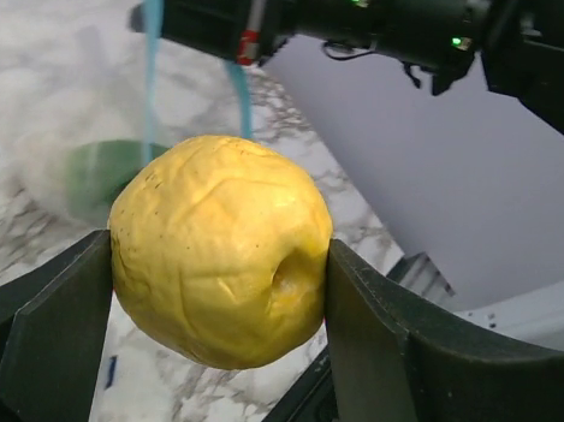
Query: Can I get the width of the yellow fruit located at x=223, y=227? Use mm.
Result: 60
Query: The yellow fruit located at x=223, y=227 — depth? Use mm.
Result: 118
